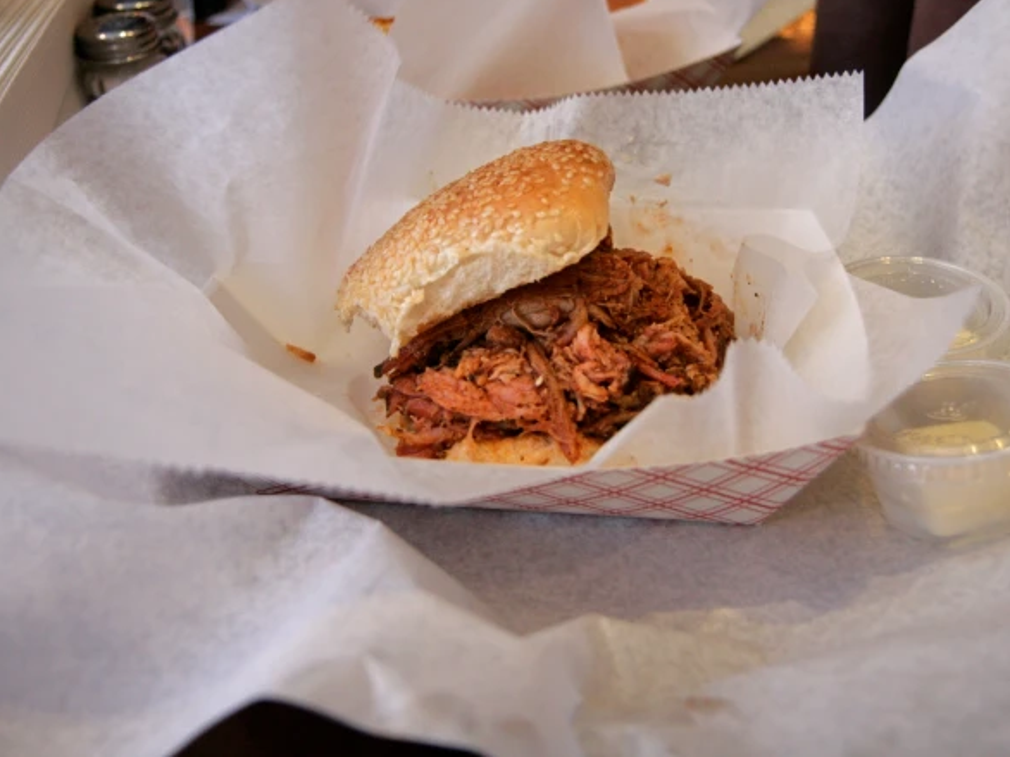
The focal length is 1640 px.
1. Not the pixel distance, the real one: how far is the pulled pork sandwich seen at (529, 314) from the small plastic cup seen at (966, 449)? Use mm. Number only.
138
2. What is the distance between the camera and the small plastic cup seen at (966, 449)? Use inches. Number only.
18.2
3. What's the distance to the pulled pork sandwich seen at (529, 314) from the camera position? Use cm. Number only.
51.1
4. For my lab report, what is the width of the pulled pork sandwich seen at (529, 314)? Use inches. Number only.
4.8
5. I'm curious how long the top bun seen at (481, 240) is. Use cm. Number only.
9.7
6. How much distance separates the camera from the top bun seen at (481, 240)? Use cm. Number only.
49.9
